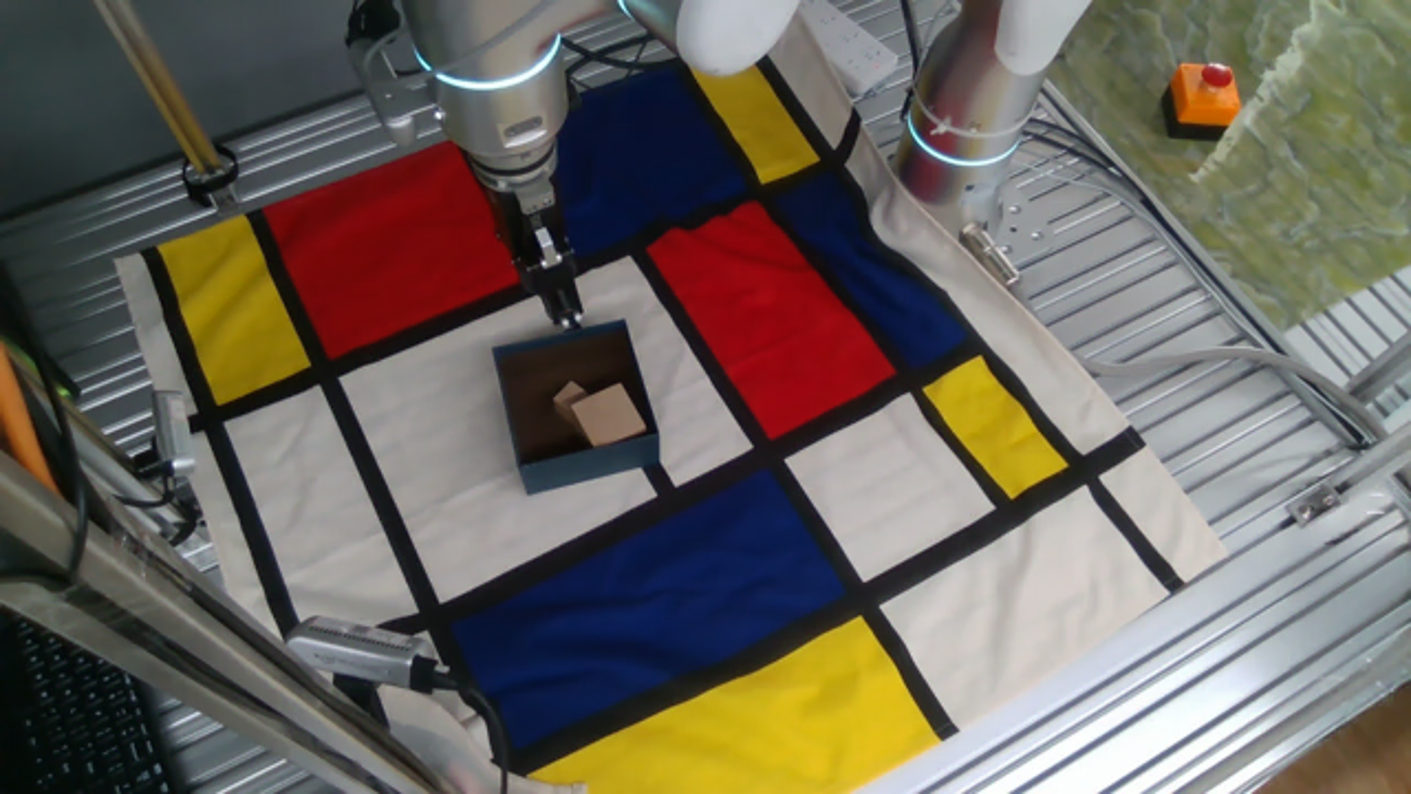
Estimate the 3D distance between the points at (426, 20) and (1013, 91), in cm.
59.4
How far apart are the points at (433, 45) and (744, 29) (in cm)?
20.2
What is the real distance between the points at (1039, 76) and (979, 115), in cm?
6.5
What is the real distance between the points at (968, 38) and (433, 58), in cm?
52.9
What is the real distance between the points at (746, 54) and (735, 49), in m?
0.014
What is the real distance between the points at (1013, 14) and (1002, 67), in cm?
7.4
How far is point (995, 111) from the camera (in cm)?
101.2
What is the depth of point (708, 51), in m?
0.633
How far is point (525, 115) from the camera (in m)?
0.717
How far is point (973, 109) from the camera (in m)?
1.014
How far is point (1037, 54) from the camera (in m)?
0.950
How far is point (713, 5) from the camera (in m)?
0.609
